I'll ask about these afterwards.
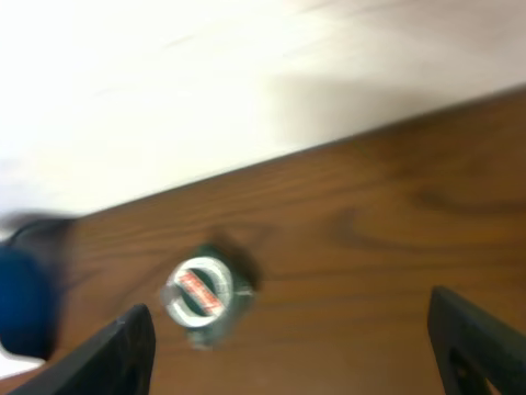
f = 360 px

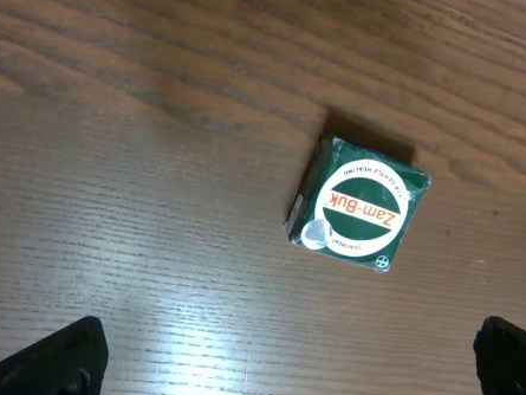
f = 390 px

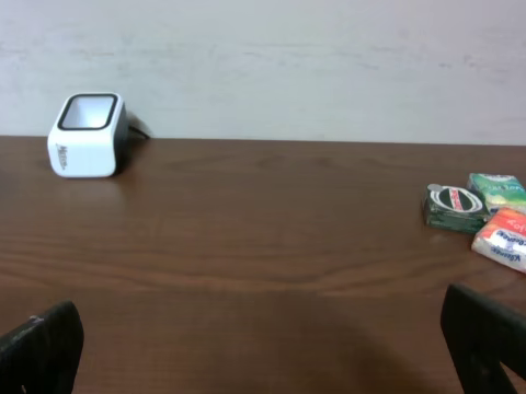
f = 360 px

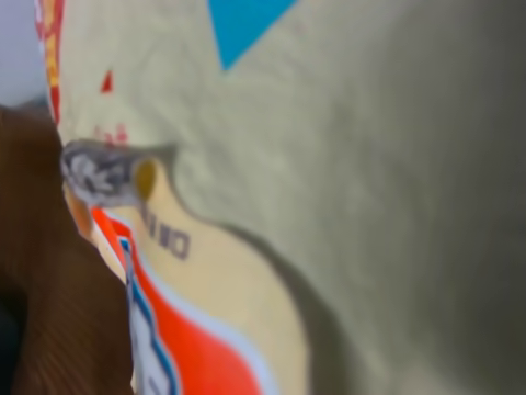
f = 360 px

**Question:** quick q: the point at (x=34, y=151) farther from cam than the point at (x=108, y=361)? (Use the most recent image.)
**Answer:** Yep

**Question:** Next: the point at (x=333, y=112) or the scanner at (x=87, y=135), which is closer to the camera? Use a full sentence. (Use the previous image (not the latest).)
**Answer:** Between the point at (x=333, y=112) and the scanner at (x=87, y=135), the one that comes first in depth is the scanner at (x=87, y=135).

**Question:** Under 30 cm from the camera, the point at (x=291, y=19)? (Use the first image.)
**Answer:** Yep

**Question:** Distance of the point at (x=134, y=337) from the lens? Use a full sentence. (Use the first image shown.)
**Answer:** The distance from the camera to the point at (x=134, y=337) is 8.7 cm.

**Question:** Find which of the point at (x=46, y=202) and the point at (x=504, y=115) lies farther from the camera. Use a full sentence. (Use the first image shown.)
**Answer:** Ranking the point at (x=46, y=202) and the point at (x=504, y=115) by depth, the farther comes out as the point at (x=46, y=202).

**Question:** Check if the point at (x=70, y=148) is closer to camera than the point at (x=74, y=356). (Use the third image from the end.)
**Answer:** Nope

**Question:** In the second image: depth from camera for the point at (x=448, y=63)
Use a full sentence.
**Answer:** In camera coordinates, the point at (x=448, y=63) has a depth of 22.6 cm.

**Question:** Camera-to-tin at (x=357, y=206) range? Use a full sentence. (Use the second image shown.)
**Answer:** The tin at (x=357, y=206) lies at roughly 20.8 cm from the camera.

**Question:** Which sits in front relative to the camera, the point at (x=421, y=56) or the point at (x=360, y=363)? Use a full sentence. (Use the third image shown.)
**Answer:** From the camera's viewpoint, the closer of the point at (x=421, y=56) and the point at (x=360, y=363) is the point at (x=360, y=363).

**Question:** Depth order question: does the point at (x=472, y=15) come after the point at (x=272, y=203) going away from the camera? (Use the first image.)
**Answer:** Nope

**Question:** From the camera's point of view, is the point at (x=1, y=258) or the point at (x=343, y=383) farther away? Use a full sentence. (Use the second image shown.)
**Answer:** Checking the point at (x=343, y=383) against the point at (x=1, y=258), the farther from the camera turns out to be the point at (x=343, y=383).

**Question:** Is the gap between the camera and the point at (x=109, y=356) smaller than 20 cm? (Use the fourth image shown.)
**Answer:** Nope

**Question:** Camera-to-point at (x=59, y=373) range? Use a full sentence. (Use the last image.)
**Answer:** Seen from the camera, the point at (x=59, y=373) lies at a depth of 33.8 cm.

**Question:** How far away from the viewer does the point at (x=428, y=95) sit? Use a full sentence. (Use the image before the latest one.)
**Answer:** The photo places the point at (x=428, y=95) at a depth of 57.9 cm.

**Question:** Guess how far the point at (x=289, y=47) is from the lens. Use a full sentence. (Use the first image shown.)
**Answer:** The point at (x=289, y=47) has a depth from the camera of 21.2 cm.

